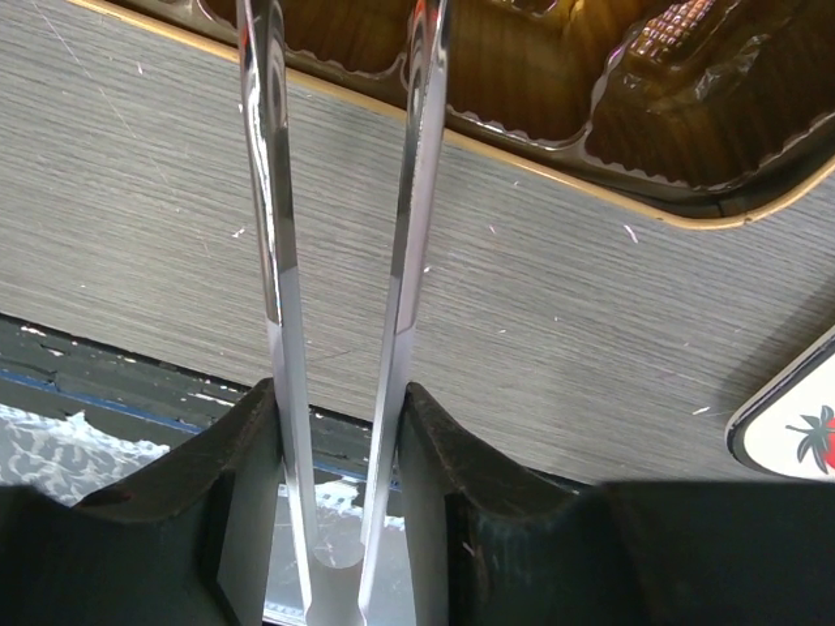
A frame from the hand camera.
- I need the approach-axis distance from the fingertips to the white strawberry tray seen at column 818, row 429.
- Close to 45 mm.
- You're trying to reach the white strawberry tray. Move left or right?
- Going by the photo, right.
